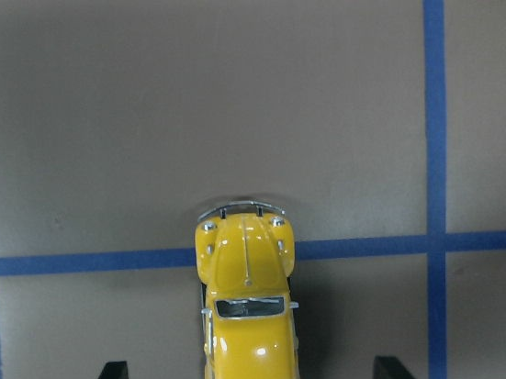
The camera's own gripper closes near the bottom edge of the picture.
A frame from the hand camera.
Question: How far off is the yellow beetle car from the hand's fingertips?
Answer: ~28 mm

